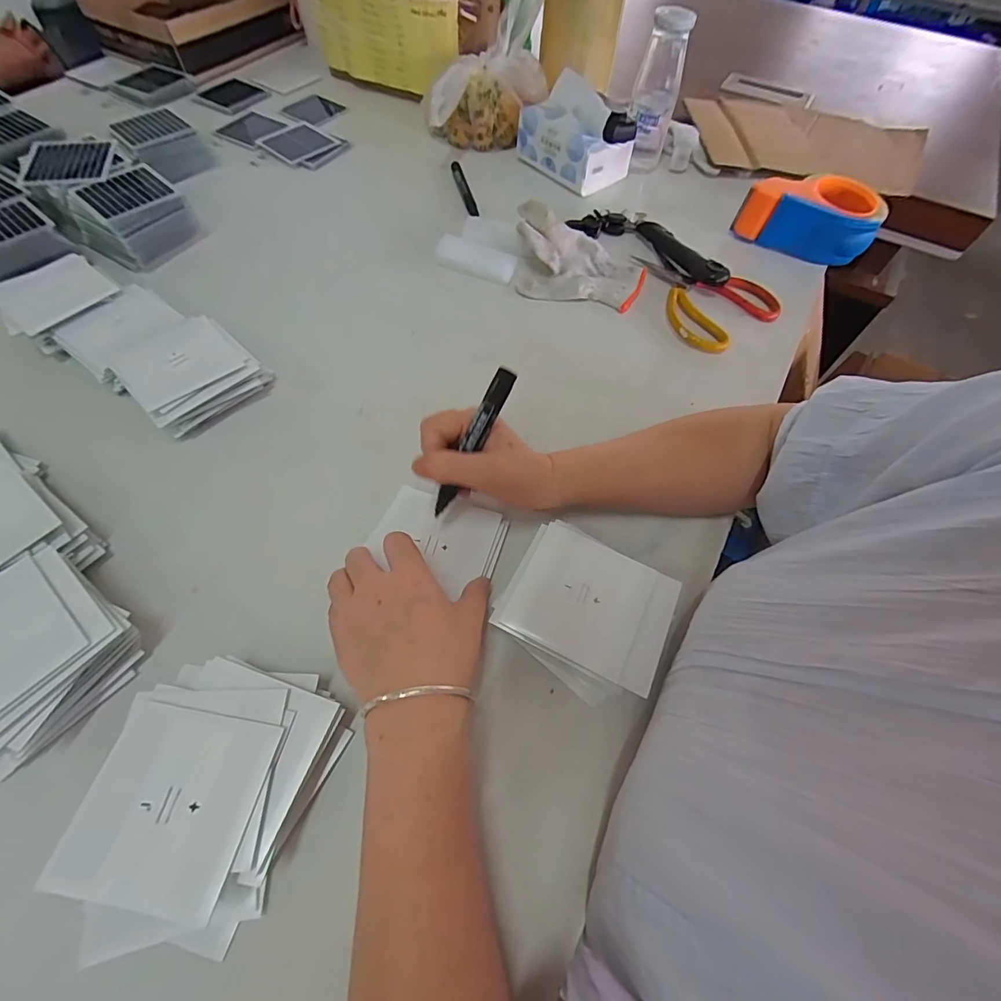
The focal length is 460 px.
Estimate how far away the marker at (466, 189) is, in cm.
63.8
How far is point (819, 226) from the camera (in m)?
0.556
